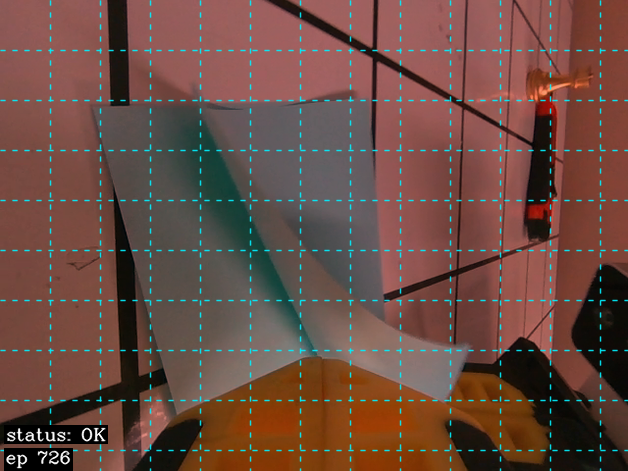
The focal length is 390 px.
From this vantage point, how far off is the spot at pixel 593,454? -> 13.4 cm
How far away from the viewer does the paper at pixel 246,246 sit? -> 10.9 cm
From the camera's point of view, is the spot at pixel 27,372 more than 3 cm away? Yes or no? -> Yes
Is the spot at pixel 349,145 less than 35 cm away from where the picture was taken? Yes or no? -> Yes
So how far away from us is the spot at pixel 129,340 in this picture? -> 8.5 cm
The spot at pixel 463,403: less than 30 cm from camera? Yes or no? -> Yes
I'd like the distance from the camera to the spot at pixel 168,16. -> 8.7 cm
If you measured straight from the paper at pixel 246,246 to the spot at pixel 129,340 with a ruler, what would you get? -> 3.8 cm
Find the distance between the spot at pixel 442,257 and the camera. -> 21.8 cm
